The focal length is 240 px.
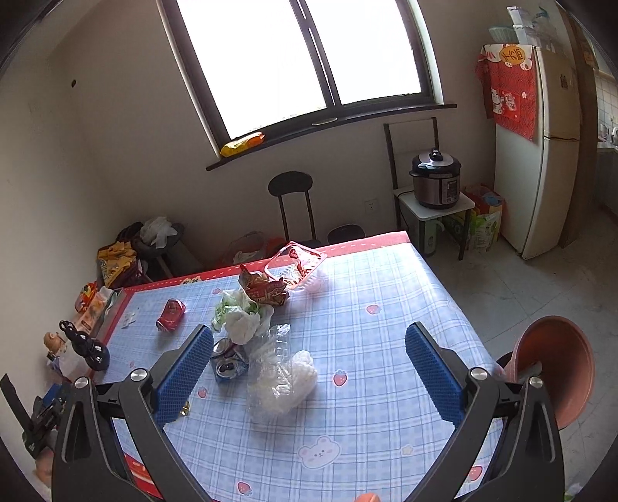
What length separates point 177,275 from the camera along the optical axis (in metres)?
1.43

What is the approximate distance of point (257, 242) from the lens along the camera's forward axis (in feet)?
4.87

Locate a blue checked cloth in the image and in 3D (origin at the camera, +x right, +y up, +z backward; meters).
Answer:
(367,347), at (0.109, -0.166, -0.404)

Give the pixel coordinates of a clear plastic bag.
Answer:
[279,376]

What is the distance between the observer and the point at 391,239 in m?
0.60

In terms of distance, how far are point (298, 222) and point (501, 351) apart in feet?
4.61

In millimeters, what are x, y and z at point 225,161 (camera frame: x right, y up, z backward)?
(-457, 530, -1190)

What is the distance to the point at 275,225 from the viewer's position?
4.916 feet

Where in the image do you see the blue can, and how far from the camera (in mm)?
(227, 361), 434 mm

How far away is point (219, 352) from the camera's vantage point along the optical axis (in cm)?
46.5

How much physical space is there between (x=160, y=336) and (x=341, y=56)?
1.59 m

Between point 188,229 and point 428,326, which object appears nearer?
point 428,326

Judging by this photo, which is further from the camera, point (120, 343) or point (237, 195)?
point (237, 195)

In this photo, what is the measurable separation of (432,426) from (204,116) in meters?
1.58

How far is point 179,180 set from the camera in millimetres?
1237

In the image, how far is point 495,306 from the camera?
1.01 metres

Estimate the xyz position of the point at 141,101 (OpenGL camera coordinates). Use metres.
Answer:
(-0.957, 0.895, -0.896)

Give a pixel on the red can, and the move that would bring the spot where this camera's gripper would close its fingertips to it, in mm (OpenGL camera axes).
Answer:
[170,315], offset (-393, -131, -457)

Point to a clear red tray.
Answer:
(296, 264)

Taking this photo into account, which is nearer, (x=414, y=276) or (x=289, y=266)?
(x=414, y=276)

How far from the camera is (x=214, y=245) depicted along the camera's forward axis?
5.037ft

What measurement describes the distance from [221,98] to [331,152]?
2.394ft

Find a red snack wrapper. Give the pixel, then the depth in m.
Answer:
[262,287], 0.456 m
